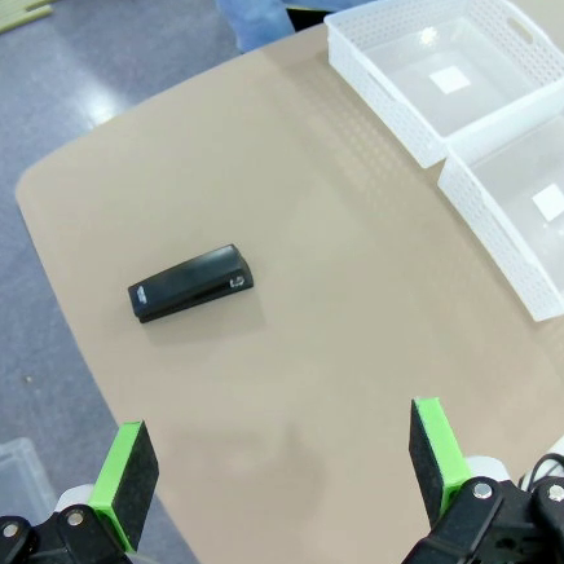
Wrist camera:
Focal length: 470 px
### Work out how far the stapler at column 193, row 283 is from the camera's viewpoint. Answer in a sentence.
Looking through the camera, the stapler at column 193, row 283 is about 43.0 centimetres away.

### Work out how long the stapler at column 193, row 283 is. Answer in a sentence.
Measured along its longest side, the stapler at column 193, row 283 is about 11.5 centimetres.

